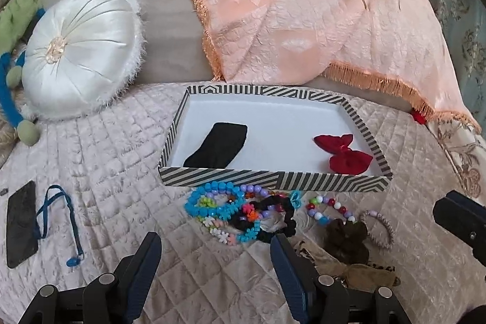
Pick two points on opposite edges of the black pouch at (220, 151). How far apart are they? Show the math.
Actual span ≈ 4.7 cm
Endpoints: (205, 138), (232, 160)
Span in pixels = √((232 − 205)² + (160 − 138)²) = 35 px
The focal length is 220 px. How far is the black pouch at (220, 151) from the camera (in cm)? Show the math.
Distance from the camera = focal length × actual span ÷ span in pixels = 220 × 4.7 ÷ 35 = 29.5 cm
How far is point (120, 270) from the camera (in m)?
0.080
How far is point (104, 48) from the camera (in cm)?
35.4
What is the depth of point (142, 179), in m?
0.298
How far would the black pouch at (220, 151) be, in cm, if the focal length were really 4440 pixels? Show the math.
Distance from the camera = focal length × actual span ÷ span in pixels = 4440 × 4.7 ÷ 35 = 596.2 cm
